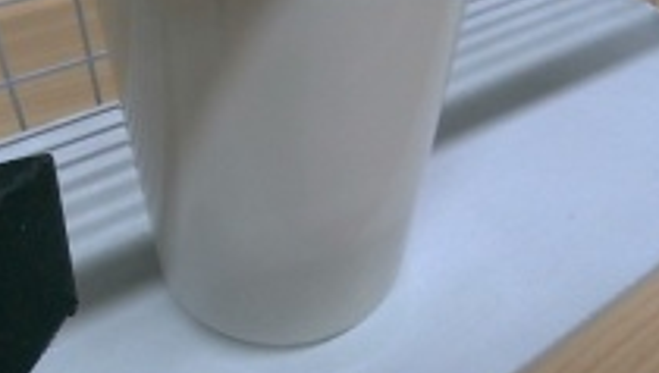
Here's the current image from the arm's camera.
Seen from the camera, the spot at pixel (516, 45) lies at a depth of 28 centimeters.
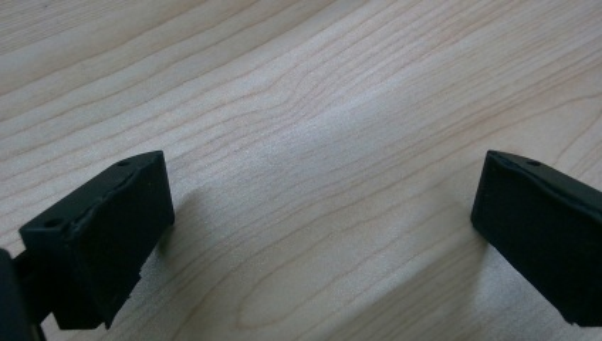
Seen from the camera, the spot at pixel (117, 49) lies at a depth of 12 centimeters.
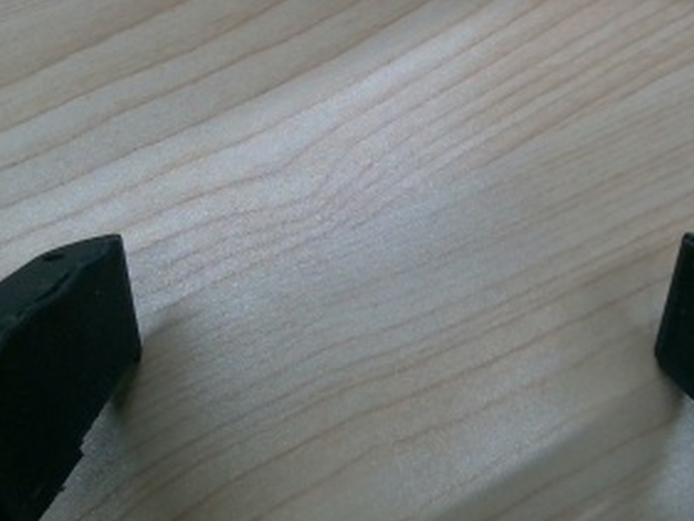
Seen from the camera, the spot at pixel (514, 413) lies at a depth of 9 centimeters.
